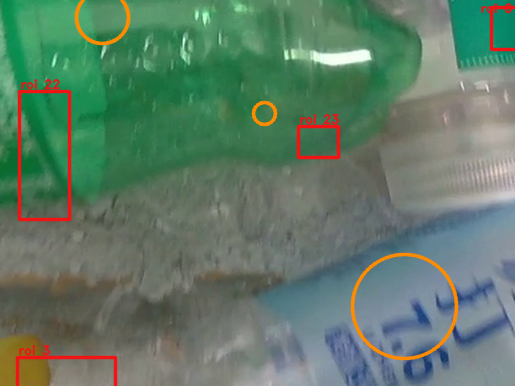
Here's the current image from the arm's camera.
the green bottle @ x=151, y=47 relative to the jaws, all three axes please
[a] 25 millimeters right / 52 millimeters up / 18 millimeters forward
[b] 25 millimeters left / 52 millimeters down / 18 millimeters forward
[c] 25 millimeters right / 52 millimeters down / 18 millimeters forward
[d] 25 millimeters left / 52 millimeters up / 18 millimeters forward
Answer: [d]
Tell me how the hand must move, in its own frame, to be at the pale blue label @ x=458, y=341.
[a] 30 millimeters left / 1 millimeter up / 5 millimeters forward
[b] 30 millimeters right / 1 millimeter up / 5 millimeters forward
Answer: [b]
